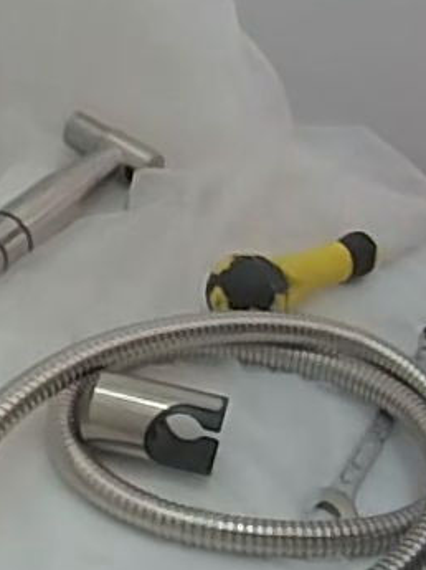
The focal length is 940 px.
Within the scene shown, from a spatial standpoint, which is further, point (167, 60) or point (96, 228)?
point (167, 60)

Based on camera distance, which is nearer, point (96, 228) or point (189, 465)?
point (189, 465)

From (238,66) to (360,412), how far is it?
0.21m

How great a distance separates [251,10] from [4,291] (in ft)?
1.54

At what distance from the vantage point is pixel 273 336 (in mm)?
406

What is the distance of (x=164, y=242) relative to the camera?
456 mm

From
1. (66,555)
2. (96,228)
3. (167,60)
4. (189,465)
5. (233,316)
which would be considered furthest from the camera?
(167,60)

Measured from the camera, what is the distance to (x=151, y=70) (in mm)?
505

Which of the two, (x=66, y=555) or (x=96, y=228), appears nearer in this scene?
(x=66, y=555)

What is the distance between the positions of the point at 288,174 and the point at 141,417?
0.687 feet

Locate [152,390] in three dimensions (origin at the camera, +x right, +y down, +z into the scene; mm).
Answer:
(-23, 41, 358)

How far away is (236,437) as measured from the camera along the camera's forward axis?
14.93 inches

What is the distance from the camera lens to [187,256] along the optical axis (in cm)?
45.6

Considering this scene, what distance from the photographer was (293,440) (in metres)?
0.39

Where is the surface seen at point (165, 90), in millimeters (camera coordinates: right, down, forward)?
(-24, -99, 509)

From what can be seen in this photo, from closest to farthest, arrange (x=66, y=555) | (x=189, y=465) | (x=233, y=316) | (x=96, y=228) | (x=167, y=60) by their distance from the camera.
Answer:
(x=66, y=555)
(x=189, y=465)
(x=233, y=316)
(x=96, y=228)
(x=167, y=60)

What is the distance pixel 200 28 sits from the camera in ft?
1.67

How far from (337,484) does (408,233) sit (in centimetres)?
18.4

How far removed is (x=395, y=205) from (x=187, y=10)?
148 mm

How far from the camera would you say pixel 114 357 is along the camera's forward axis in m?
0.37

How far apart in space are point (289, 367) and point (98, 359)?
95mm

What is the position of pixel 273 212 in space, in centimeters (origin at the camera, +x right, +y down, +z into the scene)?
(3.1, -3.6, 49.4)

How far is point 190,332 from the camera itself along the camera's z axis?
390mm
